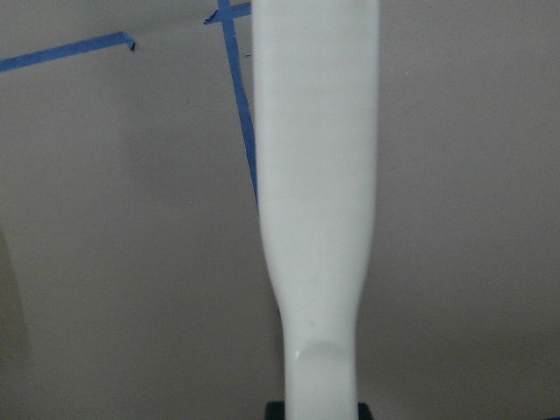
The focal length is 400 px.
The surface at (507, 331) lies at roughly 0.348 m from the camera.
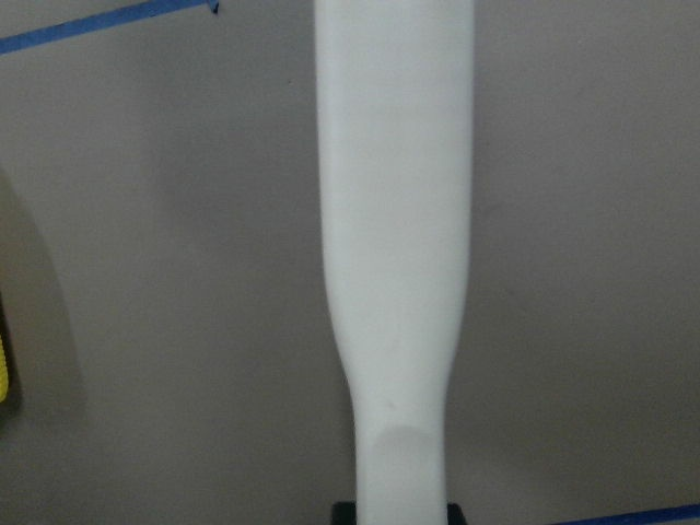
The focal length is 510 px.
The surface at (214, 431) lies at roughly 0.363 m from the camera.
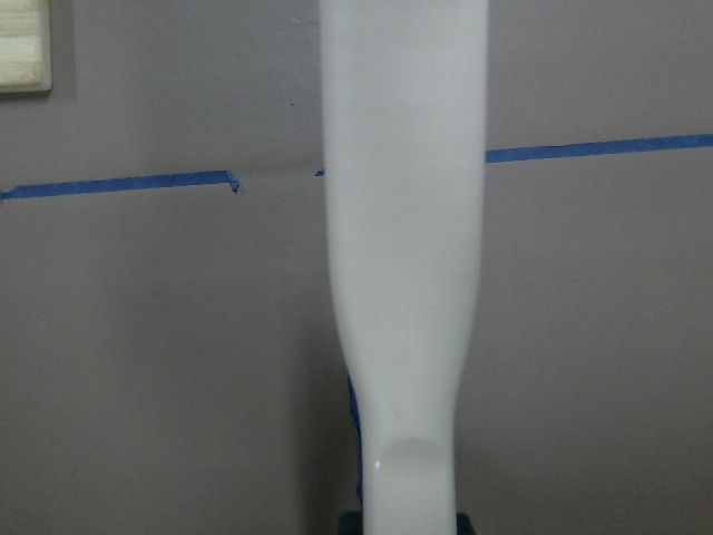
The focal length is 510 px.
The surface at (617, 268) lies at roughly 0.413 m from the camera.
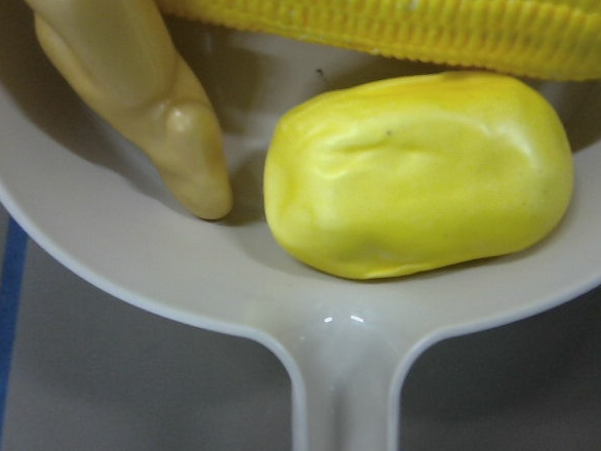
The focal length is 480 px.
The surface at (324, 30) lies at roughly 0.146 m from the camera.
